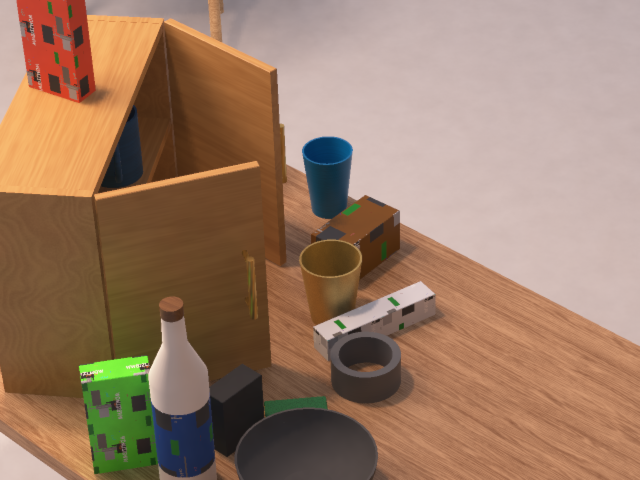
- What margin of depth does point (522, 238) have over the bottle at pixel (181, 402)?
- 1.76 meters.
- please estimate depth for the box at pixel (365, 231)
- 2.77 meters.
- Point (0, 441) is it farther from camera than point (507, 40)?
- No.
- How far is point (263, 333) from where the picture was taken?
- 2.60 meters.
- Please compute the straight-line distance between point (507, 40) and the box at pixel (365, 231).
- 2.11 meters.
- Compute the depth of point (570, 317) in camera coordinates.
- 2.71 meters.
